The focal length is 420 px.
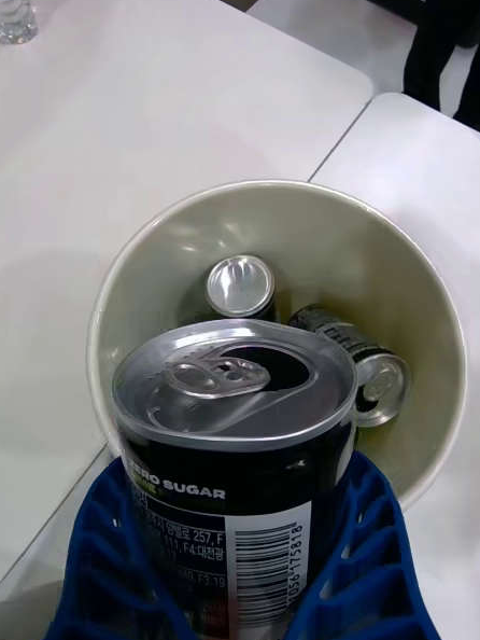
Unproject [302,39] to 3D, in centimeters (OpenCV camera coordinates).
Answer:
(30.2, -134.6, 198.8)

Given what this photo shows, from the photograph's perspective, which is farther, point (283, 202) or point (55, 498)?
point (55, 498)

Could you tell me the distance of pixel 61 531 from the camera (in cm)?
38.9

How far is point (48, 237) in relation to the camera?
501 millimetres

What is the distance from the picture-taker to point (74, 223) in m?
0.51

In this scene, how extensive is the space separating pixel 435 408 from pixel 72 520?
0.34 m

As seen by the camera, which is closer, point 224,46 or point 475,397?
point 475,397

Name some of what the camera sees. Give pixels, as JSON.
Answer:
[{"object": "can", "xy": [230, 473]}, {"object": "clear water bottle", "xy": [10, 4]}]

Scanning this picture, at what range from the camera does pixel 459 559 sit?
40.0 centimetres

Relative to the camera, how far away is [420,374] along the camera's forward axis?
0.26 metres

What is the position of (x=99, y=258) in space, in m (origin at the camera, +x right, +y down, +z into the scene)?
(-0.164, -0.073, 0.495)

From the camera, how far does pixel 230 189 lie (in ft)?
0.86

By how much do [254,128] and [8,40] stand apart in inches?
15.21

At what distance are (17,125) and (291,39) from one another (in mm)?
428

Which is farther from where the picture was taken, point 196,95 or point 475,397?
point 196,95

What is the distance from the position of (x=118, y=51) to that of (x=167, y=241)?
51.5 cm

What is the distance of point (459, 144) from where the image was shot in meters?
0.58

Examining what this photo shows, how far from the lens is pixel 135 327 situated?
0.895 ft
